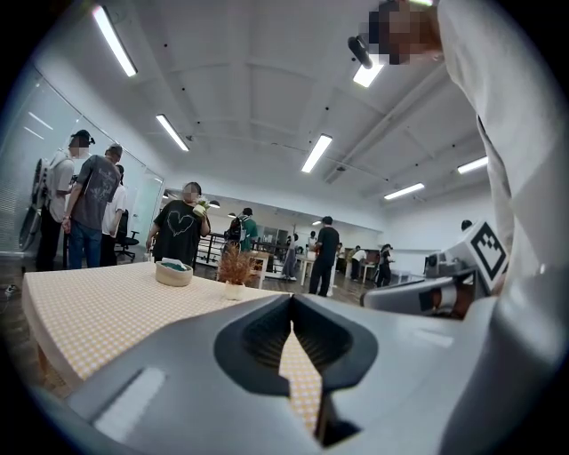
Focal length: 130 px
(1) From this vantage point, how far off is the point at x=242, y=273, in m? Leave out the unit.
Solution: 0.57
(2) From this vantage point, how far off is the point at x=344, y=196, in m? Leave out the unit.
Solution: 4.24
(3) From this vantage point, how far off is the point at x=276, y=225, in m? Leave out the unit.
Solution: 5.39
